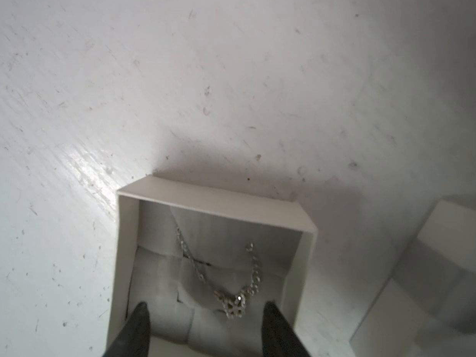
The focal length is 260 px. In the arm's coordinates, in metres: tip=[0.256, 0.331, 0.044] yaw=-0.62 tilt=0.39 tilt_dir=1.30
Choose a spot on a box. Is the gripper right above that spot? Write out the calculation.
Box: pixel (452, 323)
Going straight down, the gripper lands at: (214, 280)
Offset right in the image ~ 0.086 m
Offset up in the image ~ 0.000 m
Image right, in the arm's axes = (cos(yaw), sin(yaw)) = (cos(-0.62), sin(-0.62)) = (0.814, -0.581)
Image up, in the arm's axes = (-sin(yaw), cos(yaw)) = (0.581, 0.814)
Move = offset right * image right + offset up * image up = 0.086 * (0.814, -0.581) + 0.000 * (0.581, 0.814) = (0.070, -0.050) m
Target = tip + move = (0.256, 0.331) + (0.070, -0.050) = (0.326, 0.281) m
Distance to move = sqrt(0.070**2 + (-0.050)**2) = 0.086 m
Lined up (within 0.02 m)? 0.086 >= 0.02, so no
